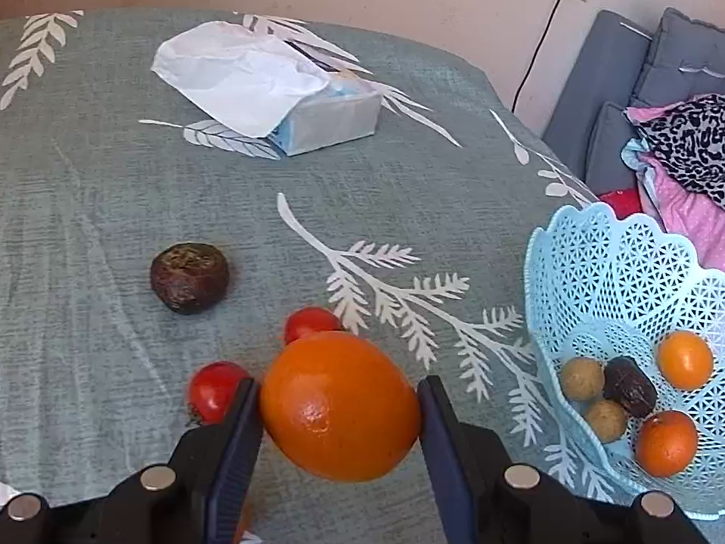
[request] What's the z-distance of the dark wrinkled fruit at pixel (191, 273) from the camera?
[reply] Its depth is about 8.4 in.
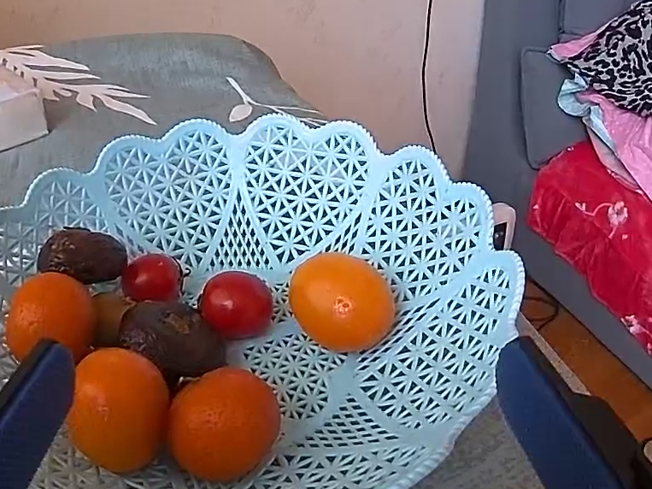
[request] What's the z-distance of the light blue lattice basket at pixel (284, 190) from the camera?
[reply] Its depth is about 10.6 in.
